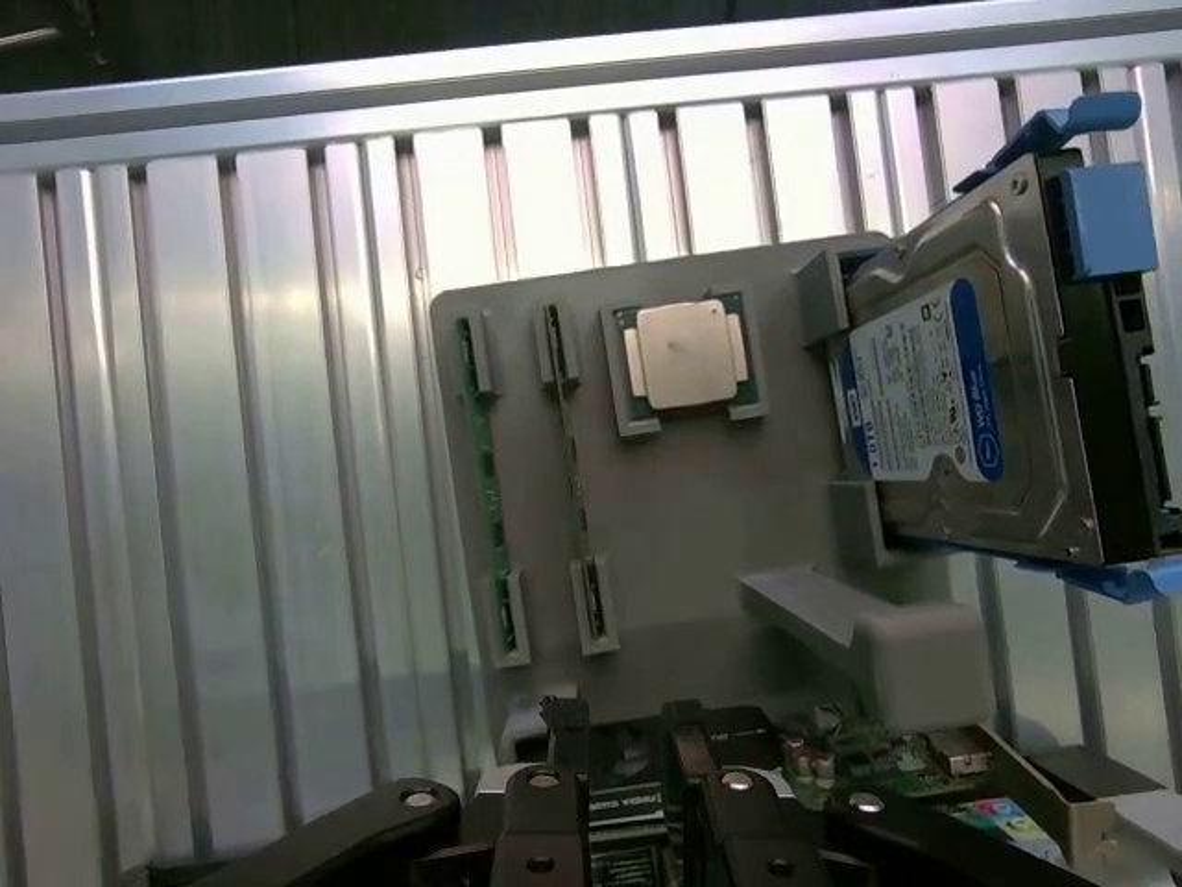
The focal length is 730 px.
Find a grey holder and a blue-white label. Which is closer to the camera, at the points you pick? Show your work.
Grey holder: at (916, 660), depth ≈ 17.8 cm
Blue-white label: at (913, 387), depth ≈ 24.2 cm
Comparison: 17.8 < 24.2
Closer: grey holder
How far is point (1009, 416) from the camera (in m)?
0.195
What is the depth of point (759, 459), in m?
0.317
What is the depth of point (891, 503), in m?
0.273
